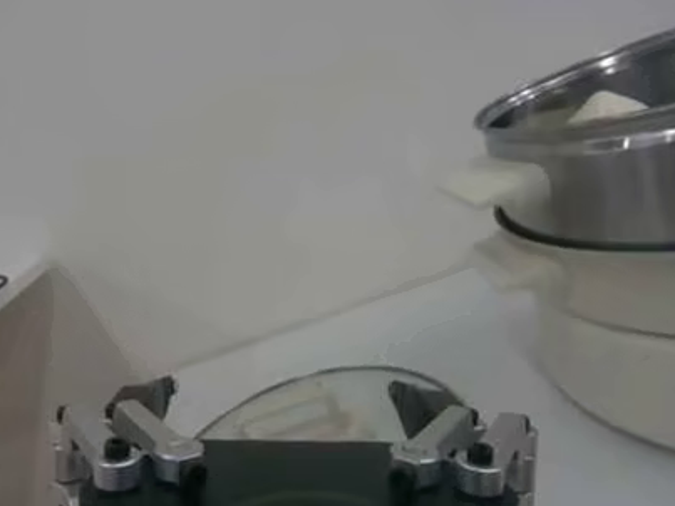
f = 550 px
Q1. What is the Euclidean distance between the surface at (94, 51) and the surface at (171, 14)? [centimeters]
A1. About 10.4 centimeters

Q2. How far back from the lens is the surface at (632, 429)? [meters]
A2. About 0.382 meters

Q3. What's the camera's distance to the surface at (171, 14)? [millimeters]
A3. About 627 millimeters

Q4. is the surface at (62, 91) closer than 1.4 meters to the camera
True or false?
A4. True

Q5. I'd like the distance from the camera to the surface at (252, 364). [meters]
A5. About 0.664 meters

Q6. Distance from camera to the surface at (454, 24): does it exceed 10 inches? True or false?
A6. True

